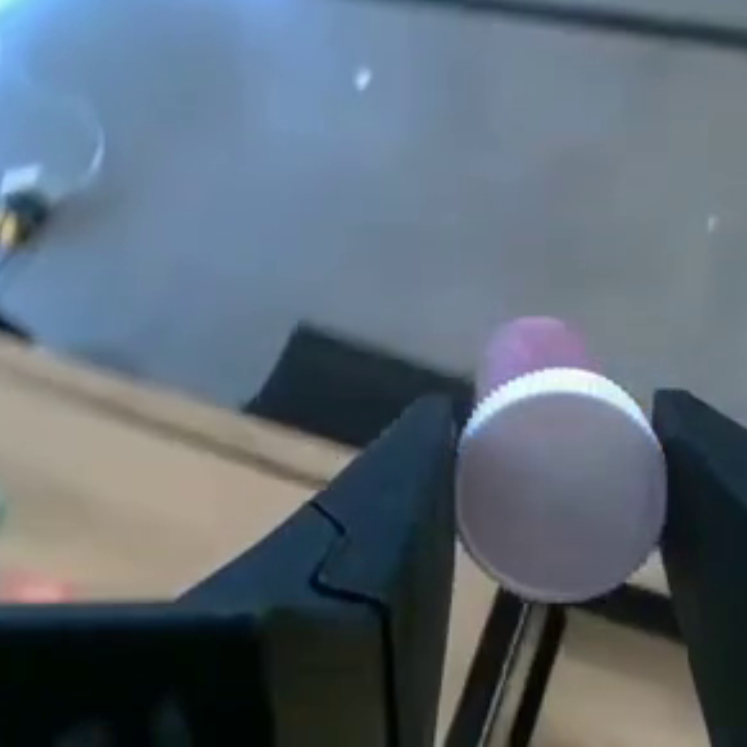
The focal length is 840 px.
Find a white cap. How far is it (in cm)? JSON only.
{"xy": [560, 468], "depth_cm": 9.7}
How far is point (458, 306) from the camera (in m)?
1.439
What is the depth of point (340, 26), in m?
1.846
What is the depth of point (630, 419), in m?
0.096
